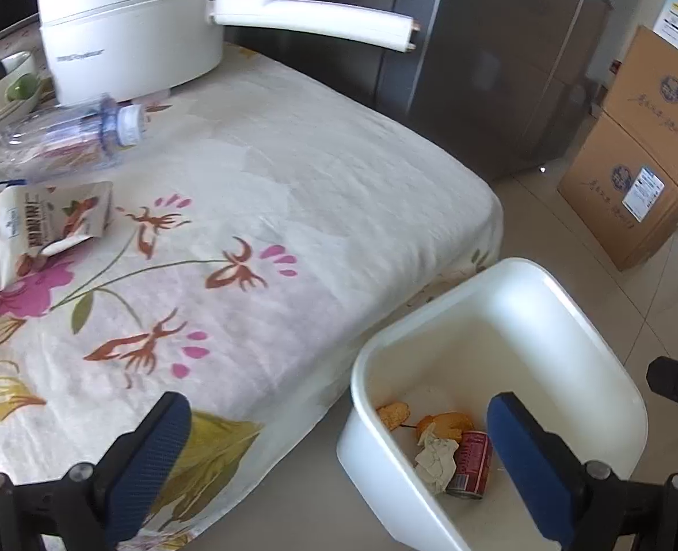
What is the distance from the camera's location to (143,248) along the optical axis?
184mm

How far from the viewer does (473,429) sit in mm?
429

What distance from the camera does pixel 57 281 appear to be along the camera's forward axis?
0.161 metres

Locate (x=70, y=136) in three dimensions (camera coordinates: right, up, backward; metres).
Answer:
(-0.211, 0.114, -0.205)

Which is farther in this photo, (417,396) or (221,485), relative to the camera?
(417,396)

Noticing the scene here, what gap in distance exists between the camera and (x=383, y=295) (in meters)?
0.189

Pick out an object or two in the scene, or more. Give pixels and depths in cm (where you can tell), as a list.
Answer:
- bin [601, 360]: 25.0 cm
- long handle [324, 22]: 26.9 cm
- flattened milk carton [43, 228]: 15.8 cm
- clear plastic bottle [49, 141]
- paper wad [435, 455]: 37.0 cm

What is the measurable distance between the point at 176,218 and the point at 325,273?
0.327ft

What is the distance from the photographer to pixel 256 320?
166 millimetres

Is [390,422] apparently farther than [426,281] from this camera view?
Yes

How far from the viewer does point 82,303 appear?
0.511 feet

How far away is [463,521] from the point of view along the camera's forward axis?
0.361 metres

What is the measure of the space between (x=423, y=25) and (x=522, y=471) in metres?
0.443

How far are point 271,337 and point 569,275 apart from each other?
75.7cm

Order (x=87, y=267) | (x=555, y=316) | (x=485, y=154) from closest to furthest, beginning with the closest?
1. (x=87, y=267)
2. (x=555, y=316)
3. (x=485, y=154)

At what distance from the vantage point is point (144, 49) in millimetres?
247

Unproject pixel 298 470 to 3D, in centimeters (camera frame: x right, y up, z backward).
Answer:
(-5.0, -23.9, -38.7)

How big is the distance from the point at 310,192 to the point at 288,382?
12.7 cm
